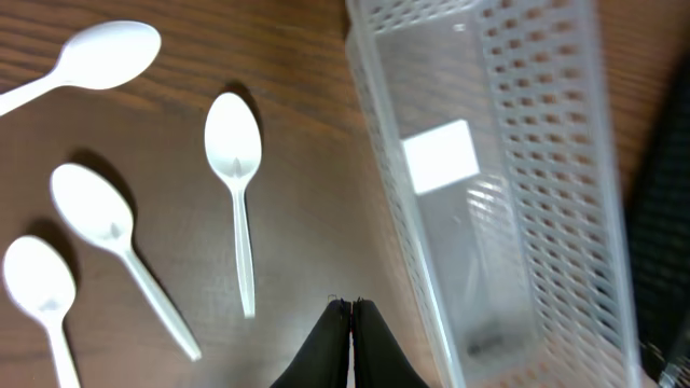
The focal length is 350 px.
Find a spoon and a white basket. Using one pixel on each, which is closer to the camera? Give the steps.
Spoon: pixel (109, 53), depth ~ 22.4 cm
White basket: pixel (487, 65), depth ~ 27.6 cm
Compare the depths: 22.4 < 27.6
Closer: spoon
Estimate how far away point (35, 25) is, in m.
0.22
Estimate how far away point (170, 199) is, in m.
0.25
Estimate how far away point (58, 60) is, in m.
0.22
